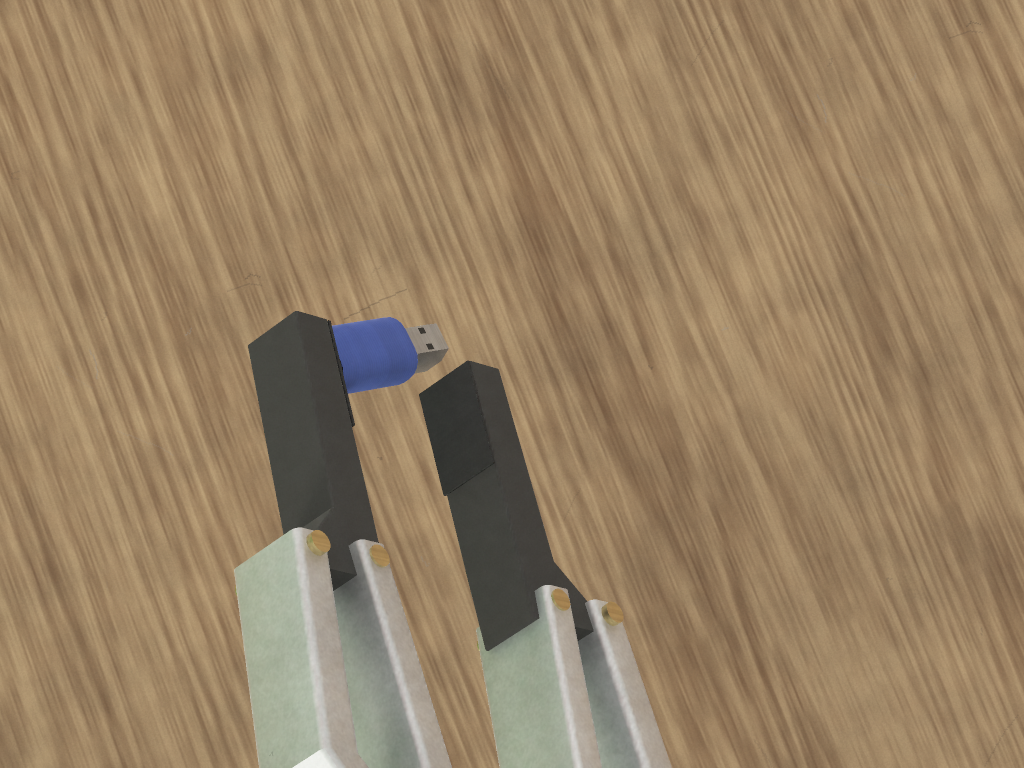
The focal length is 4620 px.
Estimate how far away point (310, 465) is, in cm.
85.2
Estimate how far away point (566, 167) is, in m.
2.27
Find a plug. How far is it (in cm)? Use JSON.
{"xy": [386, 352], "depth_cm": 88.3}
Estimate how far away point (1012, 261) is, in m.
2.26
